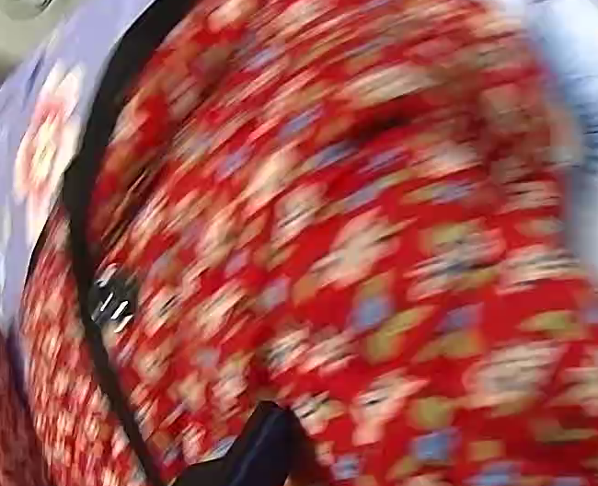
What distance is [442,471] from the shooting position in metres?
0.10

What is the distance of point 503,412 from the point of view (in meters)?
0.10

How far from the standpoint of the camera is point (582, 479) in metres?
0.09

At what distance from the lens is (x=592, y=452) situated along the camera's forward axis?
0.299 ft
